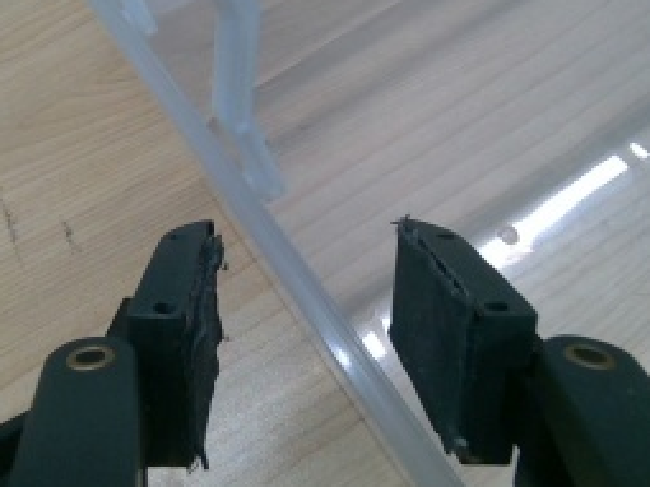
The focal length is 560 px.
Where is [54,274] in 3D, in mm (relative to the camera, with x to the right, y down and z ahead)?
(-102, 12, 197)

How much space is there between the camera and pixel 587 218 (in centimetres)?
19.5

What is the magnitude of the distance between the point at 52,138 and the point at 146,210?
60 mm

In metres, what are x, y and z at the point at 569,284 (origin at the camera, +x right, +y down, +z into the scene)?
(0.076, 0.013, 0.187)

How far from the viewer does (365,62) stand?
9.00 inches

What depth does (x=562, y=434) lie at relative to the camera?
0.215 feet

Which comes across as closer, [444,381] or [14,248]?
[444,381]

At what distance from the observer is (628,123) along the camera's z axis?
0.687 feet

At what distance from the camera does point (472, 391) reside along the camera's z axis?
0.08 meters

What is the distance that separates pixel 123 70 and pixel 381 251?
141mm

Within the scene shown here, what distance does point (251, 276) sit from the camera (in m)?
0.19

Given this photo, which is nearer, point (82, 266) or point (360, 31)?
point (82, 266)

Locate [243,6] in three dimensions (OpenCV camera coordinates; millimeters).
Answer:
(-14, -39, 90)

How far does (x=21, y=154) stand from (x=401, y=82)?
16.1 cm

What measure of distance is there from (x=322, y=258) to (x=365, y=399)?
4.9 cm

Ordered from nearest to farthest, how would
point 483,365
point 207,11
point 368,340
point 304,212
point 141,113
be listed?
point 483,365 → point 368,340 → point 304,212 → point 141,113 → point 207,11

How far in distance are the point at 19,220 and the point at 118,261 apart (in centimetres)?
4.9

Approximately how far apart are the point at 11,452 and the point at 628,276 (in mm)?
181

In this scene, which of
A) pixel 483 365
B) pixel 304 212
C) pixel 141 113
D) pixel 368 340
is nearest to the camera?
pixel 483 365

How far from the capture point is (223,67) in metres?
0.10

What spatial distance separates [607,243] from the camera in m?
0.19

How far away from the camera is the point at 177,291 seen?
78mm

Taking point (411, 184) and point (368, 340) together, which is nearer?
point (368, 340)
